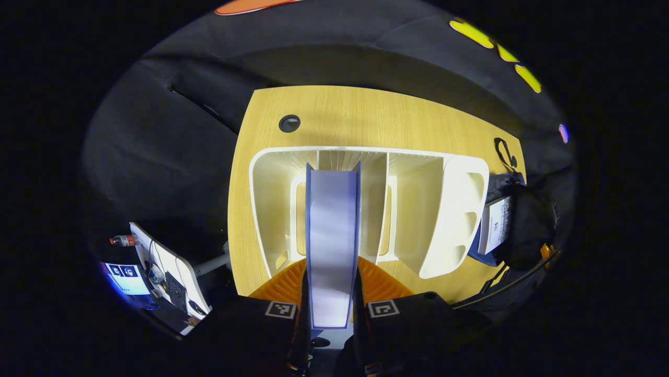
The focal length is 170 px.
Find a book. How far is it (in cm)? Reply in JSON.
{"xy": [332, 241], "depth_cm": 11.6}
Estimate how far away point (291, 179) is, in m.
0.340
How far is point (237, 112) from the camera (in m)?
0.537
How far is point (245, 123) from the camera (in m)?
0.354
